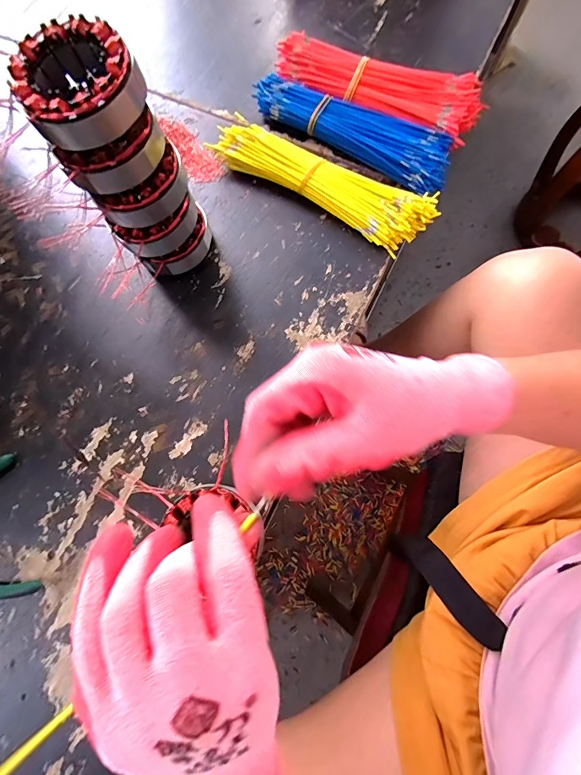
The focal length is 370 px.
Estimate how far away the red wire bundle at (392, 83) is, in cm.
45.7
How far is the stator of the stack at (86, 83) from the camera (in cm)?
26.6
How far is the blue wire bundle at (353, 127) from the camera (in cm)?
44.7
